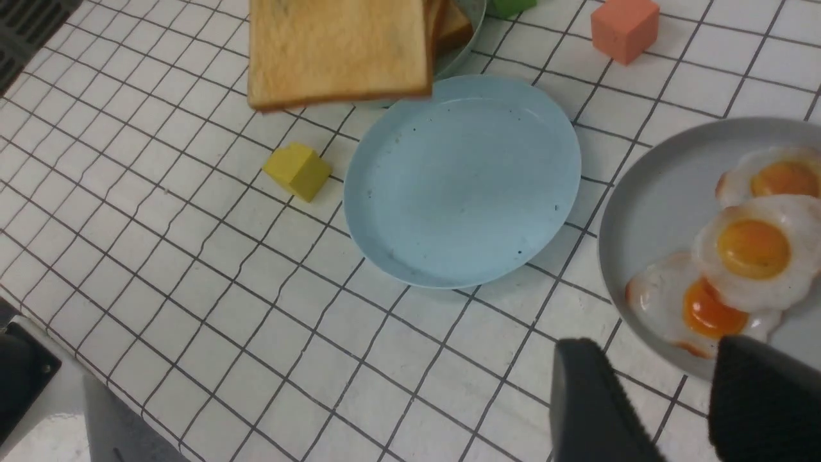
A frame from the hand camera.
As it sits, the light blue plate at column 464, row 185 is 1.6 centimeters tall.
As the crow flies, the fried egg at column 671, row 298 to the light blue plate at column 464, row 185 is 17.4 centimeters.
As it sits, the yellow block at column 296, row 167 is 3.5 centimeters tall.
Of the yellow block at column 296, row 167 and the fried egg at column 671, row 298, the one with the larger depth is the yellow block.
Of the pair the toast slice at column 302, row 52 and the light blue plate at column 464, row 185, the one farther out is the light blue plate.
